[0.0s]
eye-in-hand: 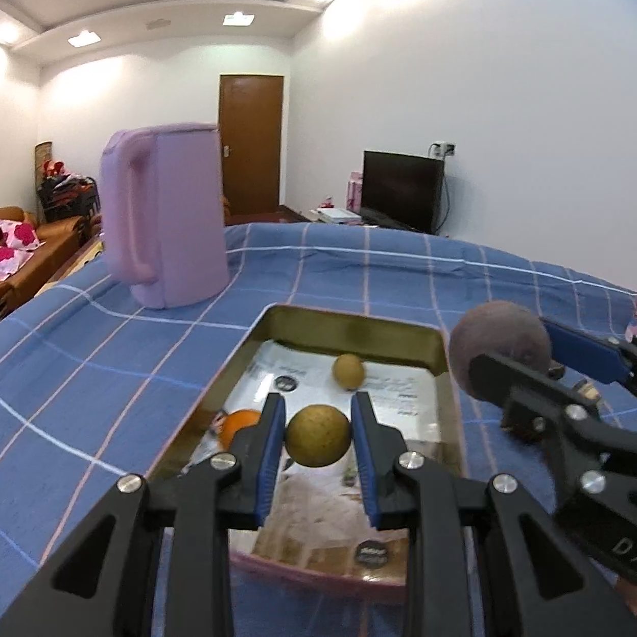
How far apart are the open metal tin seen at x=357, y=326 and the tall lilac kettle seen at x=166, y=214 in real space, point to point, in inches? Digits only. 9.1
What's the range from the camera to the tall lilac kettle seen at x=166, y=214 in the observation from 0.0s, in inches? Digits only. 11.5
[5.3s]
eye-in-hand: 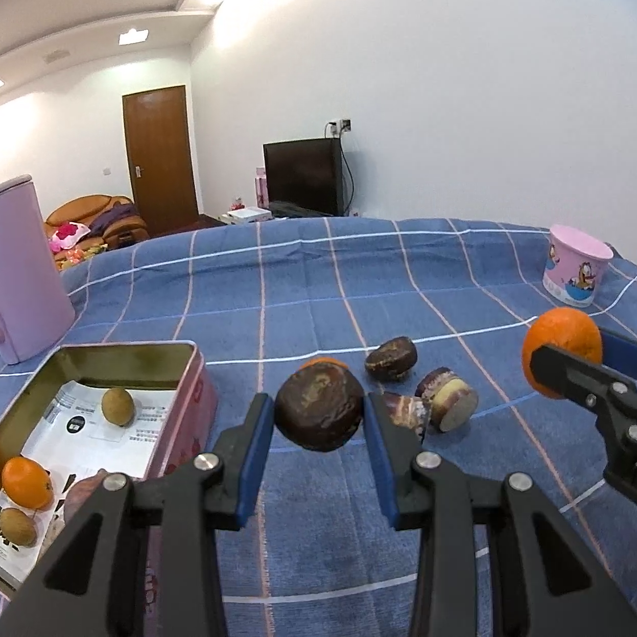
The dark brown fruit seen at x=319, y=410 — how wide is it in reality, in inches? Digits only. 1.4
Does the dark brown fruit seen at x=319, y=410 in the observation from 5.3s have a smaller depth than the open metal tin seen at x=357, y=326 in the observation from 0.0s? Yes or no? Yes
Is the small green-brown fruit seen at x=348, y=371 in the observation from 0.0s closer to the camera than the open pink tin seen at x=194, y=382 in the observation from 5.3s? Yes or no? No
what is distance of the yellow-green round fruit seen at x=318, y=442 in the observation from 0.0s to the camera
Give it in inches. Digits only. 4.2
